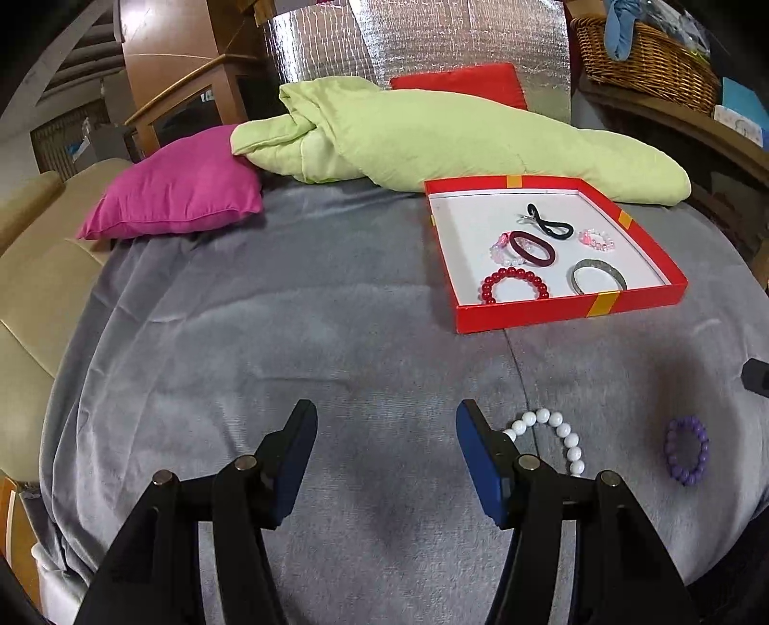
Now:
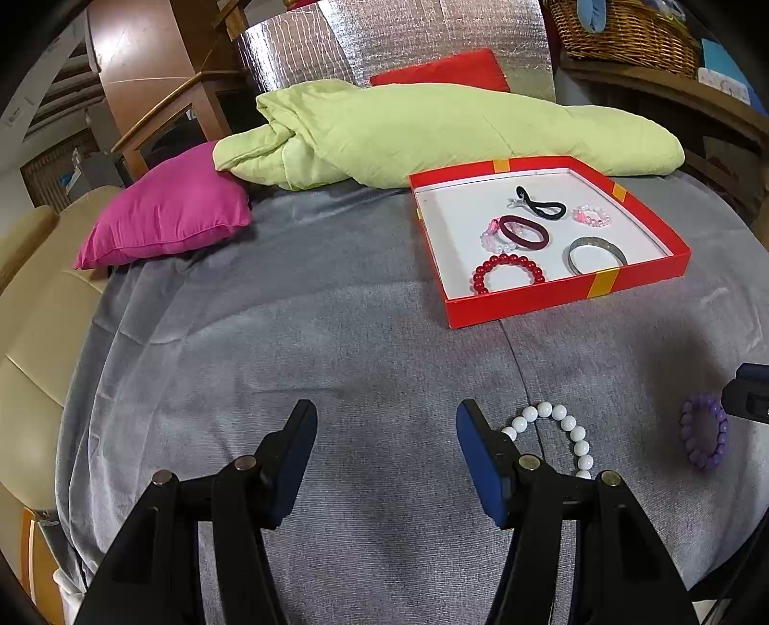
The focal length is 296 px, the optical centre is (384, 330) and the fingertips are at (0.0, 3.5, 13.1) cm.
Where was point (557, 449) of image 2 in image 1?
[551, 453]
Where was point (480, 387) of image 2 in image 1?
[483, 390]
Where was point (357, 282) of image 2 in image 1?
[366, 280]
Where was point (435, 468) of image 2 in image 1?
[436, 464]
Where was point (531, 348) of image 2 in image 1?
[532, 358]
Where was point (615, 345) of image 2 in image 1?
[610, 363]
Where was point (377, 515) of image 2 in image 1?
[378, 506]
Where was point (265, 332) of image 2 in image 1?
[271, 321]
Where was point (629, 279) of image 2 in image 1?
[627, 303]
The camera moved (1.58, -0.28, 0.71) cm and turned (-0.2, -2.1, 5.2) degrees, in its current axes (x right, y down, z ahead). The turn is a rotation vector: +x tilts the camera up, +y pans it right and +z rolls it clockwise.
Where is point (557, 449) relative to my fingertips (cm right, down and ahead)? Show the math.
Match in image 1: (551, 453)
Lens distortion: too large to triangulate
Depth: about 13.9 cm
Right of the camera: about 10.0 cm
Down from the camera: about 6.9 cm
Offset = (right, down, depth) - fingertips = (10.0, 6.9, 13.9) - (0.0, 3.5, 13.1) = (10.0, 3.4, 0.8) cm
Would the fingertips close on that exact spot? no
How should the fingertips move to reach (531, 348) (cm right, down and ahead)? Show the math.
Match in image 1: (532, 358)
Lens distortion: too large to triangulate
Depth: about 18.8 cm
Right of the camera: about 10.3 cm
Down from the camera: about 1.3 cm
Offset = (right, down, depth) - fingertips = (10.3, 1.3, 18.8) - (0.0, 3.5, 13.1) = (10.3, -2.2, 5.7) cm
Would the fingertips close on that exact spot? no
